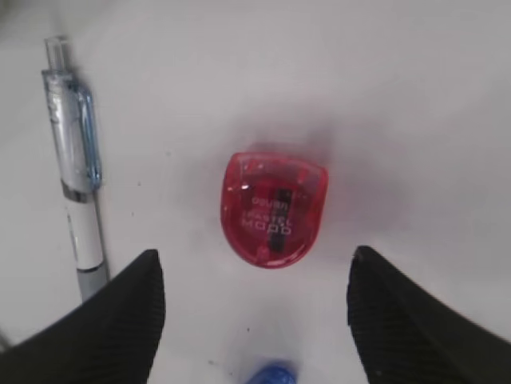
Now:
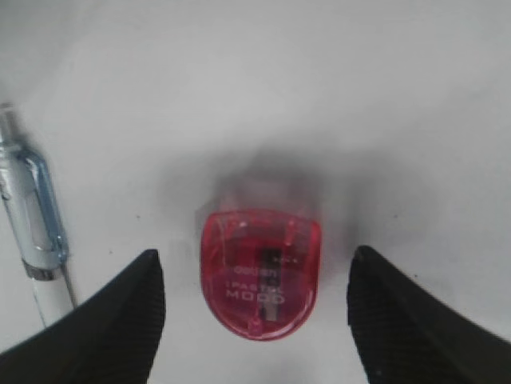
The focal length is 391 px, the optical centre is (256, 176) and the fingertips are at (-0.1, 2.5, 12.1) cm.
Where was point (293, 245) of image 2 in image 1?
[303, 185]
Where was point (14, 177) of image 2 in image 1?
[64, 103]
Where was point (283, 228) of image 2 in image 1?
[296, 169]
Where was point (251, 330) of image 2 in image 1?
[259, 257]
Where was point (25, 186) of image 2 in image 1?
[72, 114]
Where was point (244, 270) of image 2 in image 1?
[260, 200]
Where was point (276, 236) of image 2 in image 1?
[290, 176]
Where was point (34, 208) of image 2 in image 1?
[77, 135]
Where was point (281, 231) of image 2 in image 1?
[294, 172]
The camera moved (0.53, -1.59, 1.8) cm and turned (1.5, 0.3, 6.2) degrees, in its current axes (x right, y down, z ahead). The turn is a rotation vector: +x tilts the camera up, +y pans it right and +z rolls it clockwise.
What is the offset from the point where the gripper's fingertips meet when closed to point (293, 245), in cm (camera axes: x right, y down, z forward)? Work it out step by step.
Match in image 1: (303, 185)
Lens distortion: small
With the camera's turn undone = (303, 185) rotated by (-1.5, -0.3, -6.2) degrees = (302, 190)
Shift in y = 190 - 245 = -55 px
Pixels from centre = 190 - 176 = 14 px
Depth = (focal length · move down - pixels from centre · move ahead) / shift = (391 · (-1.59) - 14 · 1.8) / (-55) = (-621.69 - 25.2) / (-55) = -646.89 / (-55) = 11.8 cm
Right of the camera = (x - centre x) · depth / focal length = (293 - 256) · 11.8 / 391 = 1.1 cm
Down from the camera = (y - centre y) · depth / focal length = (245 - 176) · 11.8 / 391 = 2.1 cm
Offset = (right, down, depth) - fingertips = (1.1, 2.1, 11.8) - (-0.1, 2.5, 12.1) = (1.2, -0.4, -0.3) cm
Between the fingers? yes
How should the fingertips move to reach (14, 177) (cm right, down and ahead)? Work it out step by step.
Match in image 1: (64, 103)
Lens distortion: small
With the camera's turn undone = (64, 103) rotated by (-1.5, -0.3, -6.2) degrees = (56, 135)
Shift in x = 56 - 14 = 42 px
Pixels from centre = 56 - 256 = -200 px
Depth = (focal length · move right - pixels from centre · move ahead) / shift = (391 · 0.53 - (-200) · 1.8) / 42 = (207.23 - (-360)) / 42 = 567.23 / 42 = 13.5 cm
Right of the camera = (x - centre x) · depth / focal length = (14 - 256) · 13.5 / 391 = -8.4 cm
Down from the camera = (y - centre y) · depth / focal length = (177 - 176) · 13.5 / 391 = 0.0 cm
Offset = (right, down, depth) - fingertips = (-8.4, 0.0, 13.5) - (-0.1, 2.5, 12.1) = (-8.3, -2.5, 1.4) cm
Between the fingers? no
